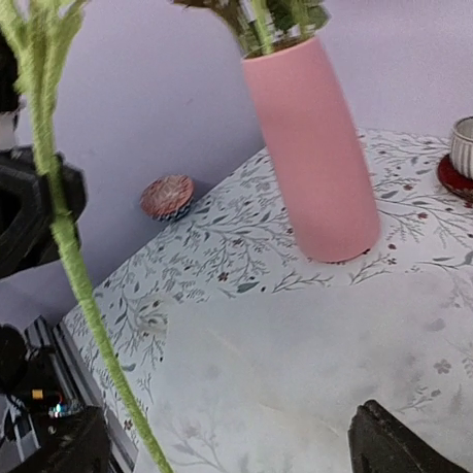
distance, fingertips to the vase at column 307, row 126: 307 mm.
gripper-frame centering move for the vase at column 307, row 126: 83 mm to the right, then 54 mm up.
